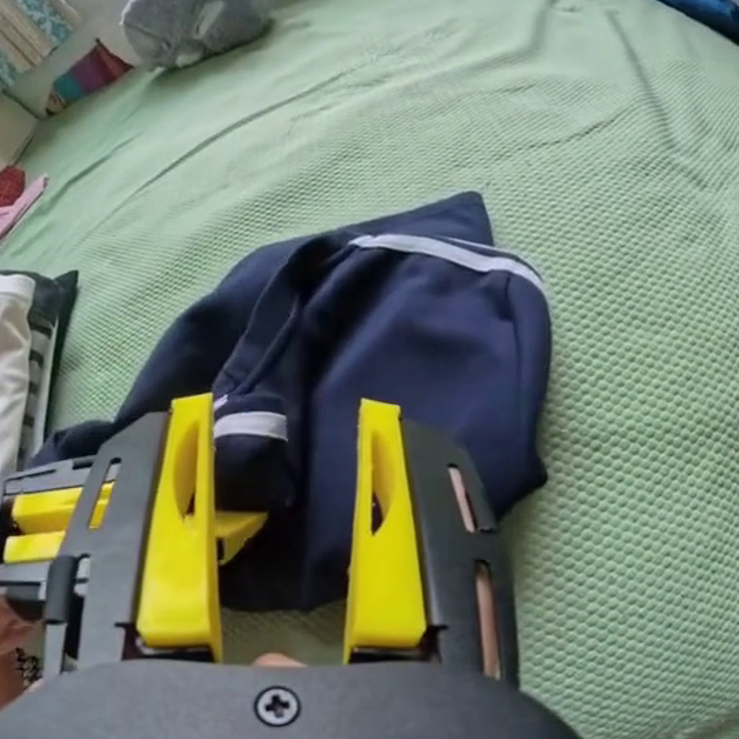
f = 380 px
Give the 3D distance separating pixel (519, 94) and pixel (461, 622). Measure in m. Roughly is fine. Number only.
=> 0.50
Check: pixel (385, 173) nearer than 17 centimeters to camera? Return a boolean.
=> False
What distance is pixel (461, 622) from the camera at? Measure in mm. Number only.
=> 61
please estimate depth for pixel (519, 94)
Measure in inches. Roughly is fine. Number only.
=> 14
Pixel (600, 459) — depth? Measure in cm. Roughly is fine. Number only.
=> 21
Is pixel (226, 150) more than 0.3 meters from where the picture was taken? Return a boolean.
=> True
